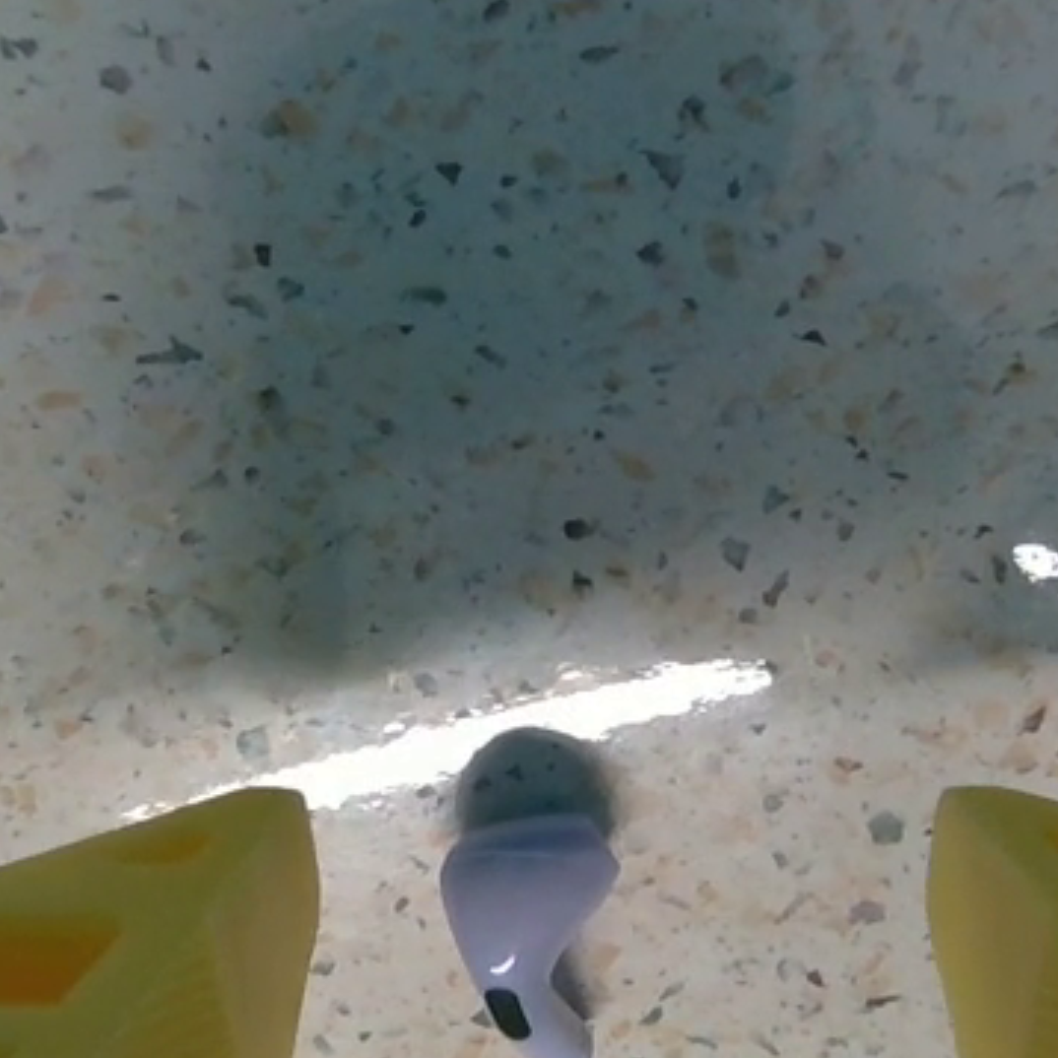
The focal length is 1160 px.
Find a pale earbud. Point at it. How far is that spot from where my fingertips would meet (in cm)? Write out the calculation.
Where the fingertips would meet: at (621, 846), depth ~ 9.3 cm
Pale earbud: at (524, 879), depth ~ 10.3 cm
Ahead = object depth - fingertip depth = 10.3 - 9.3 = 1.0 cm
Right of the fingertips ~ -0.9 cm
Down from the fingertips ~ 0.7 cm
Straight-line distance = sqrt(ahead**2 + right**2 + down**2) = sqrt(1.0**2 + (-0.9)**2 + 0.7**2) = 1.5 cm
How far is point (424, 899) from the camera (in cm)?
11.5
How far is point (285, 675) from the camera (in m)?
0.107
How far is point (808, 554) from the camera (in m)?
0.104
